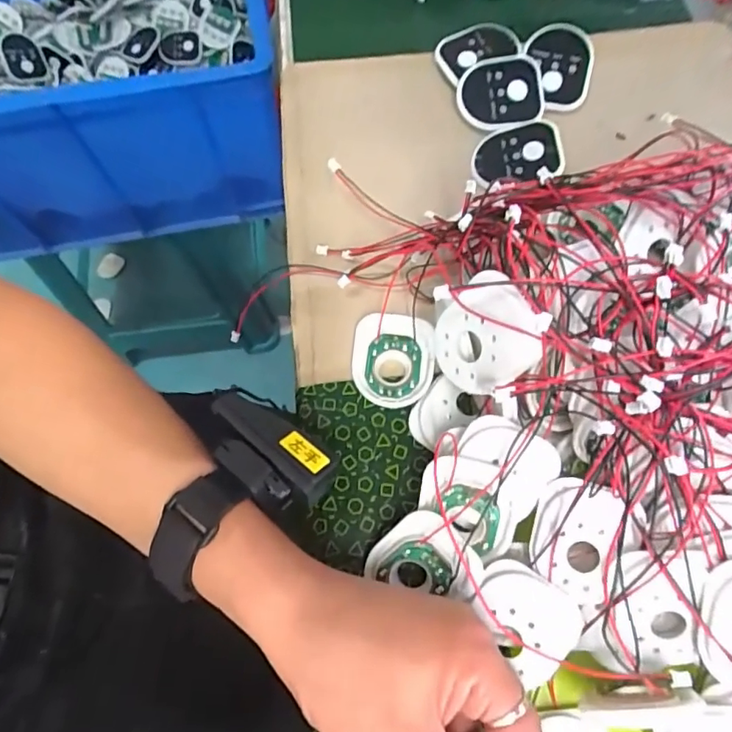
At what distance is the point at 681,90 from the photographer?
1.232ft

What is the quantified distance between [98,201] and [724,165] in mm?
642

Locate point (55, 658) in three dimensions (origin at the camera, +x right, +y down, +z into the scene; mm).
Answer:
(-214, 202, 364)

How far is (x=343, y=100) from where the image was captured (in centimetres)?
38.6

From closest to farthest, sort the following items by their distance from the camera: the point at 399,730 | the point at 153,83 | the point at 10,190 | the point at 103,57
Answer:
the point at 399,730
the point at 153,83
the point at 10,190
the point at 103,57

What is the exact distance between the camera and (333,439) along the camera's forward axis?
1.000 ft

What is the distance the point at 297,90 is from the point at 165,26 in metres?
0.55

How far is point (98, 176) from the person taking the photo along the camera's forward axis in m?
0.61

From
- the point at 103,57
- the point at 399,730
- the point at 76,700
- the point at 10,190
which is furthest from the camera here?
the point at 103,57

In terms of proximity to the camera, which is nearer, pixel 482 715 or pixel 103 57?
pixel 482 715

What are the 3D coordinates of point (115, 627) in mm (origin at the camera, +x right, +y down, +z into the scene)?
(-182, 190, 383)

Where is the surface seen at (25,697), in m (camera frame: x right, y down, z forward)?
(-0.227, 0.221, 0.351)

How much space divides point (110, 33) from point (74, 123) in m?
0.38

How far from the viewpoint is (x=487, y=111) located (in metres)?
0.36

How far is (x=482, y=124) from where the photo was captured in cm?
36.1

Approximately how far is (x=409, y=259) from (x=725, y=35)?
0.29 m

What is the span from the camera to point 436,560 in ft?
0.86

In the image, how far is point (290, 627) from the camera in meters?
0.21

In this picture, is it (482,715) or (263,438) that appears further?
(263,438)

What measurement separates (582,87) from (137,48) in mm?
687

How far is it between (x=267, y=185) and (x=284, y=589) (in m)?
0.55

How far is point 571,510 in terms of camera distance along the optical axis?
0.25 meters

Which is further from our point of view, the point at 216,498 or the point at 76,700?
the point at 76,700
